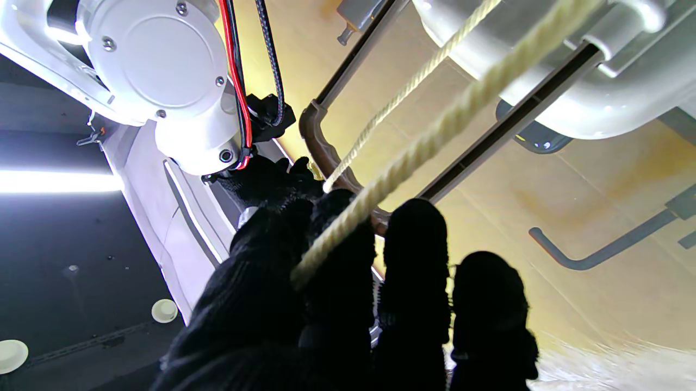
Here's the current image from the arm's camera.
- the surface at (598, 196) or the surface at (146, 38) nearer to camera
- the surface at (146, 38)
- Need the camera-distance difference: the surface at (67, 195) minus the surface at (672, 257).
- roughly 69.1 inches
- Estimate the camera's range to the surface at (143, 347).
- roughly 66.4 inches
- Okay, how far behind the surface at (227, 136) does the surface at (39, 233) sit?
- roughly 60.8 inches
- What is the distance between the surface at (227, 136) and the surface at (598, 196), measured point to point?
- roughly 14.6 inches
- I need the actual distance from the surface at (67, 195) to the surface at (672, 257), not the on-screen one.
- roughly 110.4 inches
